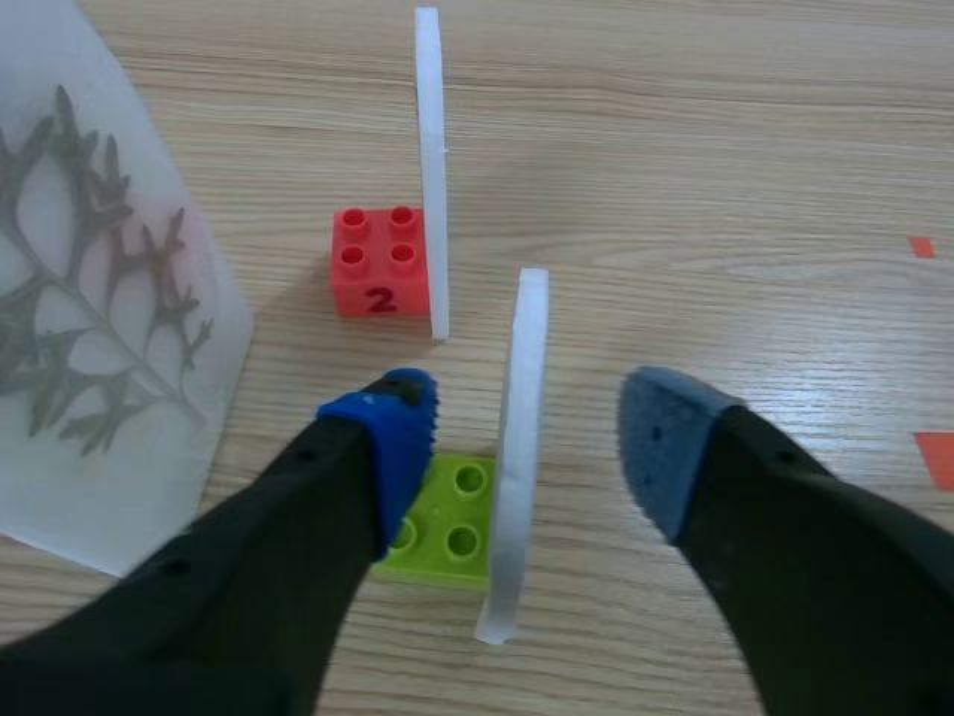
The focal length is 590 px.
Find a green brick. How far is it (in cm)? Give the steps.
Location: (441, 545)
Edge pixels: (429, 583), (442, 455)
Span in pixels = √((442 - 429)² + (583 - 455)²) = 129 px
True span ≈ 3.2 cm
Distance from the camera = focal length · true span / span in pixels = 590 · 3.2 / 129 = 14.6 cm
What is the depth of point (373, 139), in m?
0.241
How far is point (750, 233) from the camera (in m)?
0.224
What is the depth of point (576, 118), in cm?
25.1
